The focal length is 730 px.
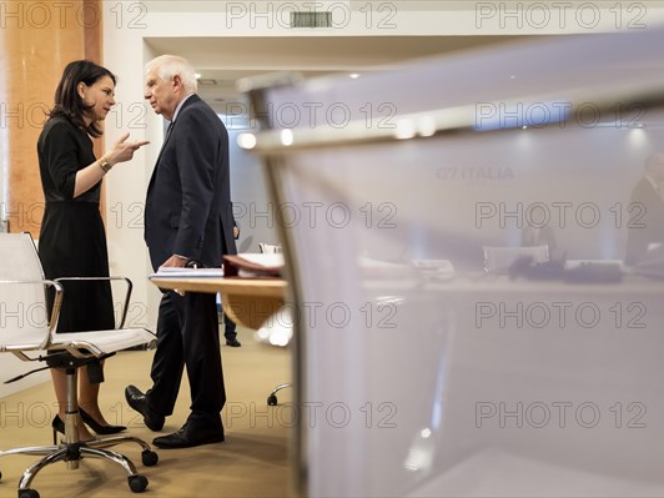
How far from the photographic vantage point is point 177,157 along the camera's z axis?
2772mm

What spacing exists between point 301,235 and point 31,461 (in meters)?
2.47

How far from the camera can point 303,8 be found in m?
6.49

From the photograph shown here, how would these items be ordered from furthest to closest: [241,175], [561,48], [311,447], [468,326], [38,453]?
[241,175]
[38,453]
[311,447]
[468,326]
[561,48]

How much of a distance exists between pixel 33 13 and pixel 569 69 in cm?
551

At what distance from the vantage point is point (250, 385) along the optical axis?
4.52 metres

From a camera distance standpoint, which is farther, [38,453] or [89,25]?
[89,25]

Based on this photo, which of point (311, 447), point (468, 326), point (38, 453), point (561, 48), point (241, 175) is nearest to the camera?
point (561, 48)

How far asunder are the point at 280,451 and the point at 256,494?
1.90ft

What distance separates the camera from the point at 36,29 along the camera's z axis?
5283 millimetres

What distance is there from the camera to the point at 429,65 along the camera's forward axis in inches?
23.6

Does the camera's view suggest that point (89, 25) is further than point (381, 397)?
Yes

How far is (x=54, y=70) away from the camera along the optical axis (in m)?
5.34

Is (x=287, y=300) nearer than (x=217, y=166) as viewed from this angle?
Yes

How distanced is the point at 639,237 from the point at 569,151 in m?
0.09

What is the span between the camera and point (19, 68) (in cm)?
523

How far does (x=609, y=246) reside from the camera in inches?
22.7

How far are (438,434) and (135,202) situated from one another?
5.99 m

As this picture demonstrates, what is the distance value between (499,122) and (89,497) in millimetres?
2149

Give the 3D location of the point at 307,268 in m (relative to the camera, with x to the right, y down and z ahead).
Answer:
(-0.03, 0.02, 0.81)

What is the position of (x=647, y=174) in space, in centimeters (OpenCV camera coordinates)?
(25, -6, 56)

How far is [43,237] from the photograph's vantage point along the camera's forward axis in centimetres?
289

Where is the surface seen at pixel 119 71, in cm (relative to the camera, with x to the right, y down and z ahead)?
(-184, -153, 634)
